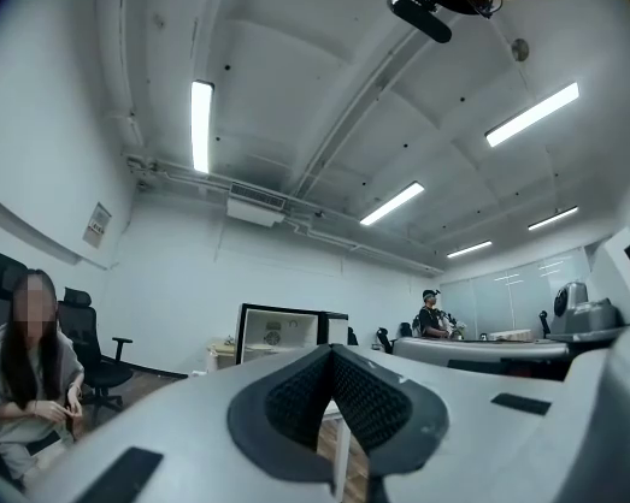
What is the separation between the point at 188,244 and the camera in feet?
8.852

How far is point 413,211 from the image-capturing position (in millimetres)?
3692

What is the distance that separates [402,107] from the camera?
1731 mm

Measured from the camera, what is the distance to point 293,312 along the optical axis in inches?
33.18

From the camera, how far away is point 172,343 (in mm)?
2170

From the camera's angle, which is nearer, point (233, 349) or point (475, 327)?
point (233, 349)

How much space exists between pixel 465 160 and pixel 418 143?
93.1 cm

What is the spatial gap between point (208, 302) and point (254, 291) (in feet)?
2.508

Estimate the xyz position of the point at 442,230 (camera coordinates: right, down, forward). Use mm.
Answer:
(3470, -605, 4293)

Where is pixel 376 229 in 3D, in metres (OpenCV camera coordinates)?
(1.503, -0.557, 4.293)

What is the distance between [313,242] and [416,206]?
2342 millimetres

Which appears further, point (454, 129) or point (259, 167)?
point (259, 167)

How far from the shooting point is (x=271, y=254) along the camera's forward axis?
330.8 centimetres

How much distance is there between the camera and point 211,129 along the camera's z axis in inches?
78.13

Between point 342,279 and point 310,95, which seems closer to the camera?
point 310,95

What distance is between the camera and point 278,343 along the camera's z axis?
93.2 cm

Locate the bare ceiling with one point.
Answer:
(301, 87)

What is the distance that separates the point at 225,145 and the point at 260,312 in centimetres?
254.2
